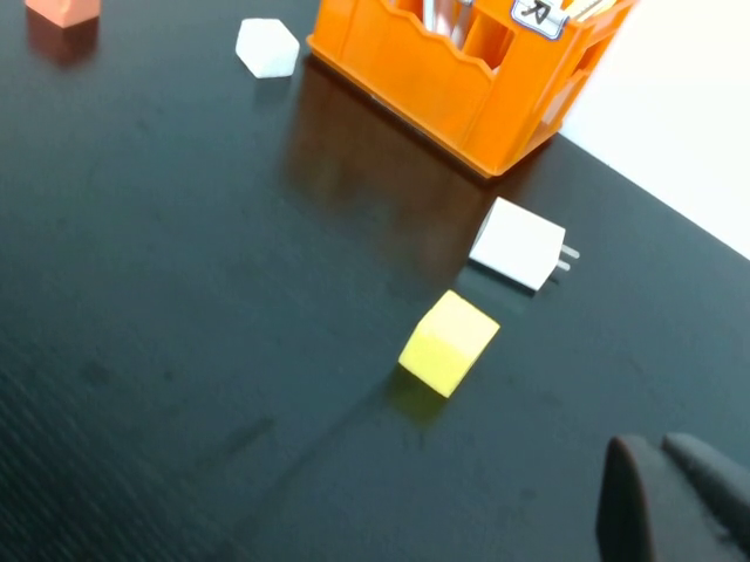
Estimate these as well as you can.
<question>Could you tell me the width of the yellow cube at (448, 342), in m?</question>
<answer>0.04</answer>
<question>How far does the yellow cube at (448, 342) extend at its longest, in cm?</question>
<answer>5</answer>
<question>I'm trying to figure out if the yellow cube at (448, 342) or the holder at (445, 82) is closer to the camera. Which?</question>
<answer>yellow cube</answer>
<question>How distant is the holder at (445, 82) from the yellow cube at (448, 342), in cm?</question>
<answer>25</answer>
